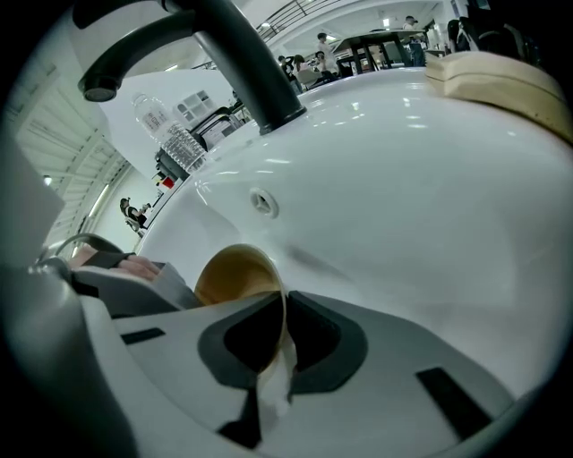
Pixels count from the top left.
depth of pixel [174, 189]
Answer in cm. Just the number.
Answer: 79.6
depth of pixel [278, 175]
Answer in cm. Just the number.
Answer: 8.2
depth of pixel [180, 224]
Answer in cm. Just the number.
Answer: 19.6
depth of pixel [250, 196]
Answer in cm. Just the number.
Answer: 10.8
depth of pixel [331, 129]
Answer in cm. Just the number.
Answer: 6.0
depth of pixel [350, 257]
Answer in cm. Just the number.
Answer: 8.2
